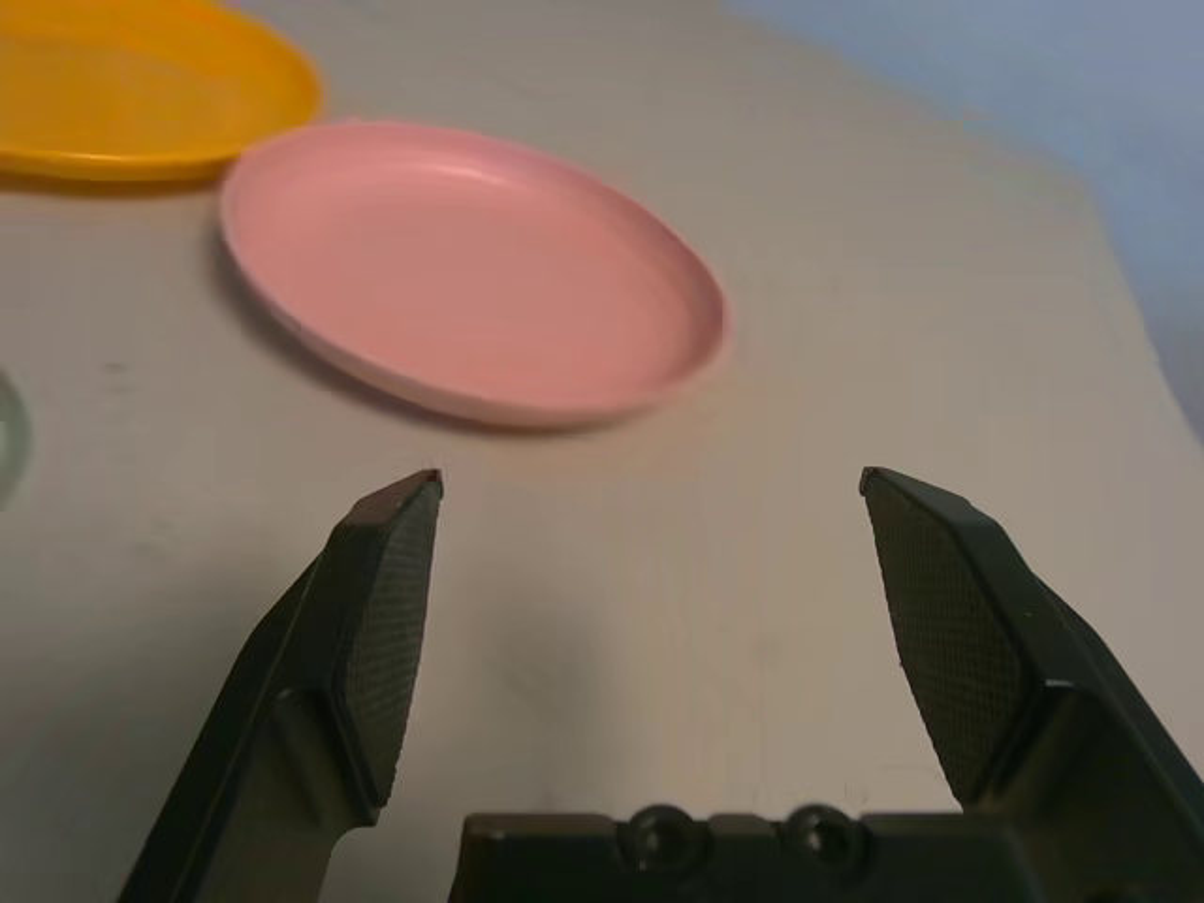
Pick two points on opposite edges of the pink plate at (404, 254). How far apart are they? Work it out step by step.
Actual size ≈ 18.8 cm
Opposite edges: (220, 193), (712, 357)
Apparent size = √((712 − 220)² + (357 − 193)²) = 519 px
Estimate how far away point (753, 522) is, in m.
0.261
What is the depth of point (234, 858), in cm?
6.7
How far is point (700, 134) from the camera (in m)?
0.498
